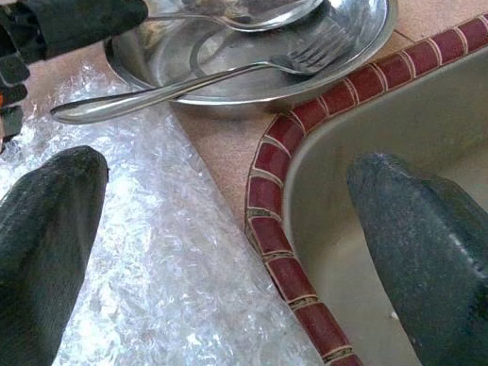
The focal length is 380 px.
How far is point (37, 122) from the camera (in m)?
0.198
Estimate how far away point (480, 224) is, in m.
0.063
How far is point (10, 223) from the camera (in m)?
0.062
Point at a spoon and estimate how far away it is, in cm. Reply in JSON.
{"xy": [272, 9], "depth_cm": 25.0}
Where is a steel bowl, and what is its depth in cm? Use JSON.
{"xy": [159, 54], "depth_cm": 24.6}
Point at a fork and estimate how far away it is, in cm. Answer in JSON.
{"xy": [330, 42], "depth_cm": 22.2}
